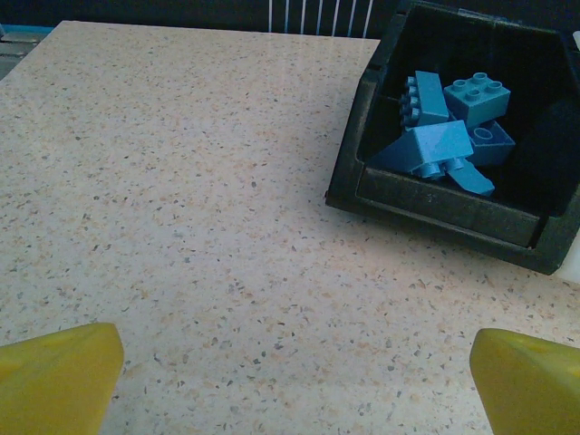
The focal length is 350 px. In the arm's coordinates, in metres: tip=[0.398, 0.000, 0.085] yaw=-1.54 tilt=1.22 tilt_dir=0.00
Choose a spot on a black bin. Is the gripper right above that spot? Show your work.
Black bin: pixel (526, 226)
Where the gripper would land: (280, 417)
Gap right in the image ≈ 0.115 m
Gap up in the image ≈ 0.076 m
Image right, in the arm's axes = (cos(yaw), sin(yaw)) = (cos(-1.54), sin(-1.54)) = (0.031, -1.000)
Image up, in the arm's axes = (-sin(yaw), cos(yaw)) = (1.000, 0.031)
Move = gap right · image right + gap up · image up = 0.115 · (0.031, -1.000) + 0.076 · (1.000, 0.031) = (0.080, -0.113) m
Target = tip + move = (0.398, 0.000) + (0.080, -0.113) = (0.478, -0.113) m
Distance to move = √(0.080² + (-0.113)²) = 0.138 m
Lined up (within 0.02 m)? 0.138 ≥ 0.02, so no
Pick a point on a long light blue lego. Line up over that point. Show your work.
Long light blue lego: pixel (478, 99)
Where the gripper would land: (280, 417)
Gap right in the image ≈ 0.128 m
Gap up in the image ≈ 0.189 m
Image right, in the arm's axes = (cos(yaw), sin(yaw)) = (cos(-1.54), sin(-1.54)) = (0.031, -1.000)
Image up, in the arm's axes = (-sin(yaw), cos(yaw)) = (1.000, 0.031)
Move = gap right · image right + gap up · image up = 0.128 · (0.031, -1.000) + 0.189 · (1.000, 0.031) = (0.193, -0.122) m
Target = tip + move = (0.398, 0.000) + (0.193, -0.122) = (0.591, -0.122) m
Distance to move = √(0.193² + (-0.122)²) = 0.228 m
Lined up to begin with (within 0.02 m)? 0.228 ≥ 0.02, so no
